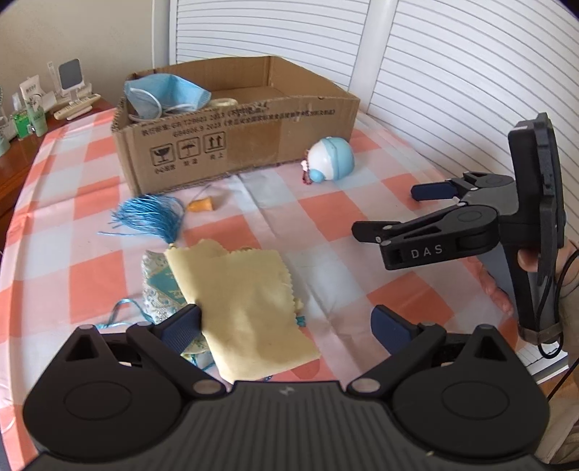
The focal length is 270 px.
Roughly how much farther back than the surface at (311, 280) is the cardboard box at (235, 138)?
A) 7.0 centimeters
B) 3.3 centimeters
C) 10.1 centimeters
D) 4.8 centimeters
B

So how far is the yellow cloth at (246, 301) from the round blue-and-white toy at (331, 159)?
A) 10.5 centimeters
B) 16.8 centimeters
B

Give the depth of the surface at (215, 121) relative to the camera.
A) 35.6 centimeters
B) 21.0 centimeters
B

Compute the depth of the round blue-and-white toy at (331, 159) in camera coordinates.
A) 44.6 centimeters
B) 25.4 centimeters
B

